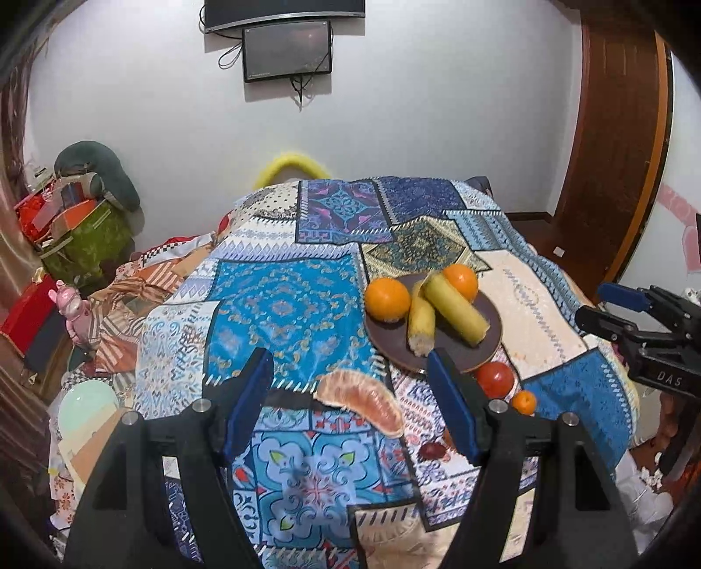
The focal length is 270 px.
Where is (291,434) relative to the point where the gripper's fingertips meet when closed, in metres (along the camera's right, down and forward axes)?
(-0.060, 0.119, 0.105)

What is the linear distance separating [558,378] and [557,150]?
216.1cm

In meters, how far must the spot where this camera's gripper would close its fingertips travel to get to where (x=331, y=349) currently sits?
0.21

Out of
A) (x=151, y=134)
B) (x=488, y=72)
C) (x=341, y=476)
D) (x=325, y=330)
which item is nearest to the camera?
(x=341, y=476)

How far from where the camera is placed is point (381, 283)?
1.157 feet

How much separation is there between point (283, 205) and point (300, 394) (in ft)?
1.36

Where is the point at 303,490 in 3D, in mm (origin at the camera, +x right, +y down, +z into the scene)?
(-45, 197, 195)

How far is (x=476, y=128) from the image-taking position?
1.30m

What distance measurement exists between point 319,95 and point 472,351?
1.27 metres

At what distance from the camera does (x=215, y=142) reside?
42.06 inches

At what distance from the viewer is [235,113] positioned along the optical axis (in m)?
1.01

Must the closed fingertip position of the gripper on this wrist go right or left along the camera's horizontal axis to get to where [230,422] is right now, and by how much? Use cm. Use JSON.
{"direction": "left", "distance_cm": 3.5}

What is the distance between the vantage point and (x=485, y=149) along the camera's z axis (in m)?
1.40

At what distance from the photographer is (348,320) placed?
0.36m

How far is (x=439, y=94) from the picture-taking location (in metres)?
1.14

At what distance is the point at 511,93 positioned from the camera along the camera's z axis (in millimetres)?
1152

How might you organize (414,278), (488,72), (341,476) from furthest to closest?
(488,72), (414,278), (341,476)

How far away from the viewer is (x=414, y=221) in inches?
22.09

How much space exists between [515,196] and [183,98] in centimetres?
222.3

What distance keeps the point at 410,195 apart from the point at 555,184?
1.98 m

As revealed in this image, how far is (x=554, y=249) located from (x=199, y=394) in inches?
85.89

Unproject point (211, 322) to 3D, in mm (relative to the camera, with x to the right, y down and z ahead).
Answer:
(-185, 53, 319)

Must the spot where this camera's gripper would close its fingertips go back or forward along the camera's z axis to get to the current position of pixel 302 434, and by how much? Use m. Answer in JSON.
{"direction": "forward", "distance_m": 0.106}

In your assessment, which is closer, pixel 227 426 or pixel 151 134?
pixel 227 426

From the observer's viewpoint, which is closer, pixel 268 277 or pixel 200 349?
pixel 200 349

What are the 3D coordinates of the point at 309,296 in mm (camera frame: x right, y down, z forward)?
(-64, 21, 401)

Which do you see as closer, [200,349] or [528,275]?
[200,349]
